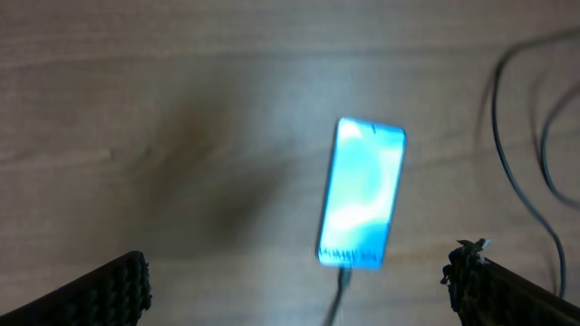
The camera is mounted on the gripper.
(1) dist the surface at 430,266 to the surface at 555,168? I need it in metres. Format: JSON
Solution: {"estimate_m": 0.187}
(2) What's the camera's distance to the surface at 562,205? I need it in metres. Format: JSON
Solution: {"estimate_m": 0.350}
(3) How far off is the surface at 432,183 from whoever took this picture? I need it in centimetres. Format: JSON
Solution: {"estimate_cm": 33.0}
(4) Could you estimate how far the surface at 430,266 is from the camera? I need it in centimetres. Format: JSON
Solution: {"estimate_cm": 34.4}
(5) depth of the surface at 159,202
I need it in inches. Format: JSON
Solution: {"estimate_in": 12.0}
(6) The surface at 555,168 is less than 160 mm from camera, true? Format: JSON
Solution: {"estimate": false}
